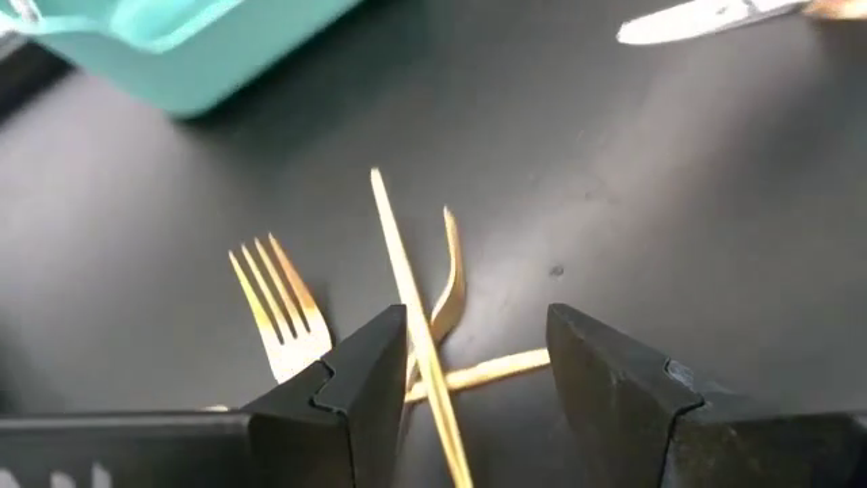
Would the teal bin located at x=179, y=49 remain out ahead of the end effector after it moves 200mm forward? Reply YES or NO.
NO
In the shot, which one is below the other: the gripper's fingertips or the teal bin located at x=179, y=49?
the gripper's fingertips
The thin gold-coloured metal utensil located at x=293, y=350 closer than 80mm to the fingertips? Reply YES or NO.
NO
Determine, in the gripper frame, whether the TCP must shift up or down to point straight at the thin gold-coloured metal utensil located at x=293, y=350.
down
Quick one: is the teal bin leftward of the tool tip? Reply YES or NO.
YES
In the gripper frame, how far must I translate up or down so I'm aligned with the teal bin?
up 72mm
